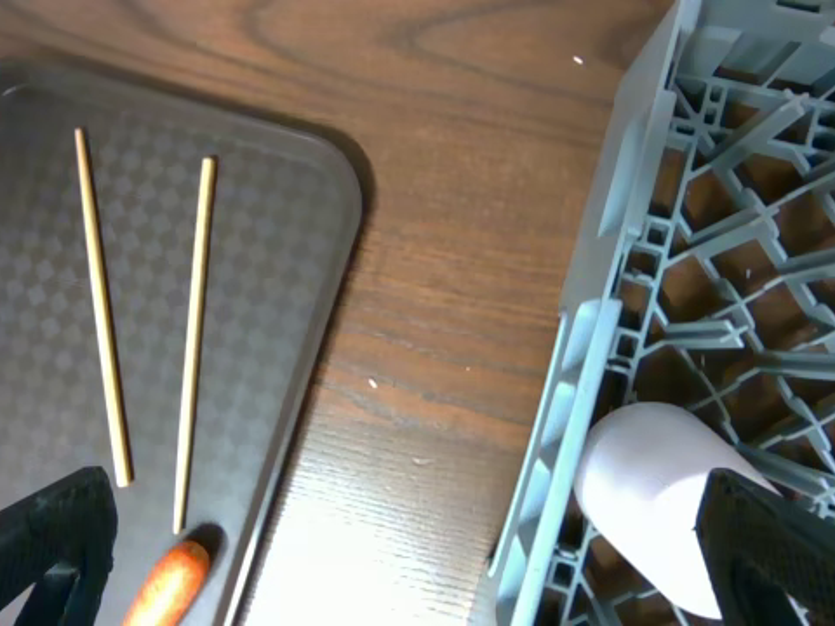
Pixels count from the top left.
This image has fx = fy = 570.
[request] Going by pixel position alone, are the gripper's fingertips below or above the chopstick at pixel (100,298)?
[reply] Below.
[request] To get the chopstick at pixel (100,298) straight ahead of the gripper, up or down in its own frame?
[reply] Down.
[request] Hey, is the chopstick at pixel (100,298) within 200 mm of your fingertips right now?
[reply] No.
